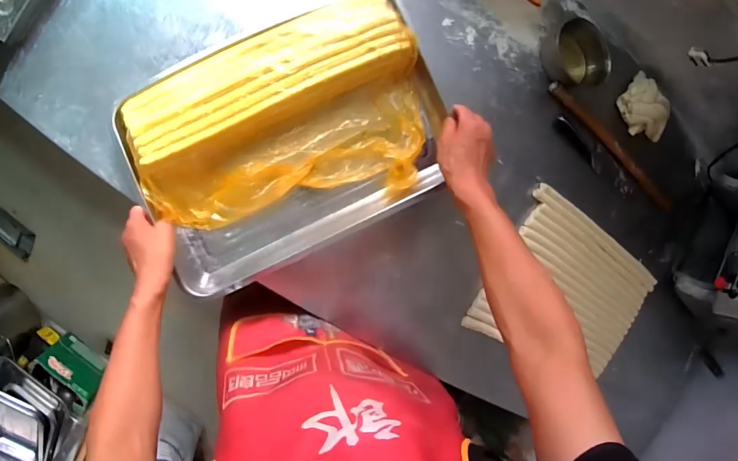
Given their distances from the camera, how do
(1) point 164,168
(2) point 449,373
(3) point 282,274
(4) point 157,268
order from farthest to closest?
(2) point 449,373 → (3) point 282,274 → (1) point 164,168 → (4) point 157,268

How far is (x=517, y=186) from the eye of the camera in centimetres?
71.3

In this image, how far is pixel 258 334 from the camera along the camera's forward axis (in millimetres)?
596

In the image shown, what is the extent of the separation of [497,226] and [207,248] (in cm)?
43.0

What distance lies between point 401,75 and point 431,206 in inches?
12.39

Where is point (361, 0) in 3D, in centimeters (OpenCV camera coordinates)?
(-1.2, -35.0, 57.0)

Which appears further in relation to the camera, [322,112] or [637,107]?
[637,107]

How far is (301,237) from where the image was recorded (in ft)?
2.067

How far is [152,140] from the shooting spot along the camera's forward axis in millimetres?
521

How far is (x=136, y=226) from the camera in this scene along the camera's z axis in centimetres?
51.8

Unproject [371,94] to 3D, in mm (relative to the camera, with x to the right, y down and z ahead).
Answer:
(4, -206, 613)

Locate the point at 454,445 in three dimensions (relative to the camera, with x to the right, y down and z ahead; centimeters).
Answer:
(8.5, 21.5, 37.3)

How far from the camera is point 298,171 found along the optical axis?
2.029 ft

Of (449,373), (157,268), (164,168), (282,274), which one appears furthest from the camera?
(449,373)

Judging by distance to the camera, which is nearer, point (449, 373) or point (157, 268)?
point (157, 268)

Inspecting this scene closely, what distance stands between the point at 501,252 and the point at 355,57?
339mm

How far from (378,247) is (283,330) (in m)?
0.227

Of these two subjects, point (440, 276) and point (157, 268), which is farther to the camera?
point (440, 276)

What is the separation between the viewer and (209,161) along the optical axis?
568mm

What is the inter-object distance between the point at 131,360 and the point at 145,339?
0.037m

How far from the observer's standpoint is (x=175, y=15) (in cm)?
56.0

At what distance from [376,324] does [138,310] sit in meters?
0.396

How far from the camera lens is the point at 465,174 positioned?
1.746 feet
